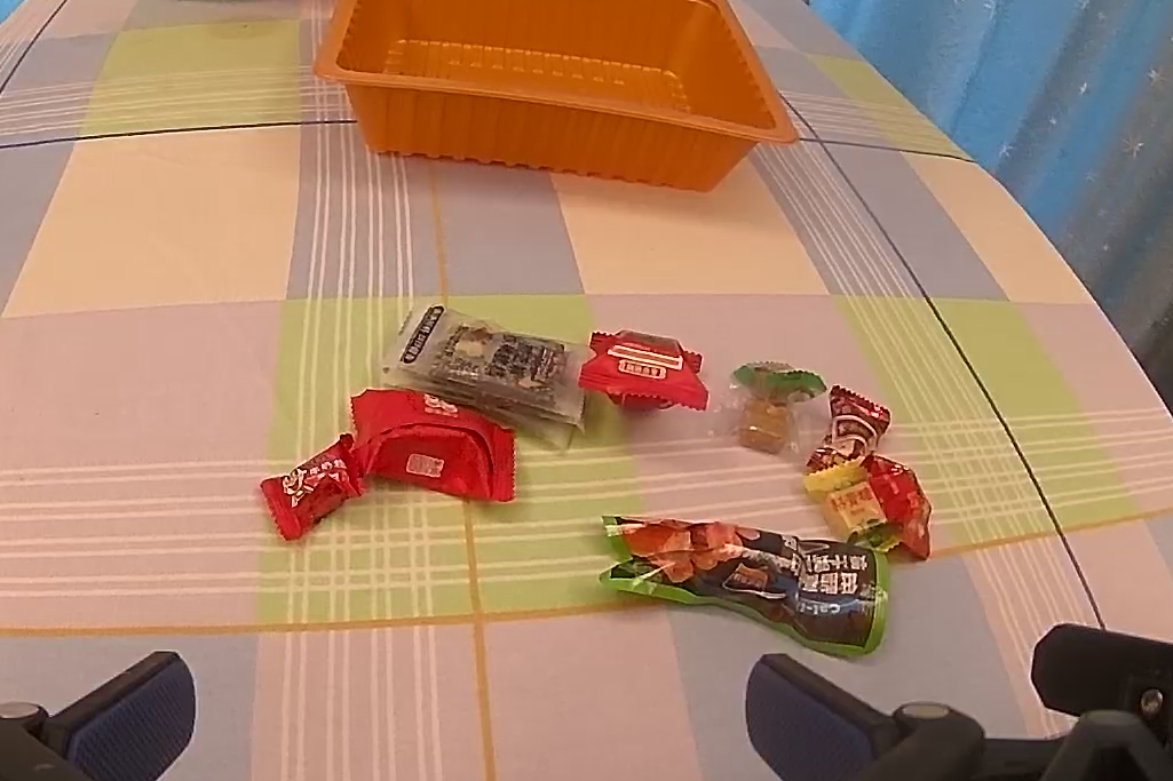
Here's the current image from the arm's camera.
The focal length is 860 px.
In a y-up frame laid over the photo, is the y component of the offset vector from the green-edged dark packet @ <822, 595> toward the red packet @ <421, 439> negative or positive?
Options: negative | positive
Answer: positive
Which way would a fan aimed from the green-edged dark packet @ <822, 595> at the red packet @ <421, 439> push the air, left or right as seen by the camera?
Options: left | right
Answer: left
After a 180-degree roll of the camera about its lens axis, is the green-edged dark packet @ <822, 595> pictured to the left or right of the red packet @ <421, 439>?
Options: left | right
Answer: left
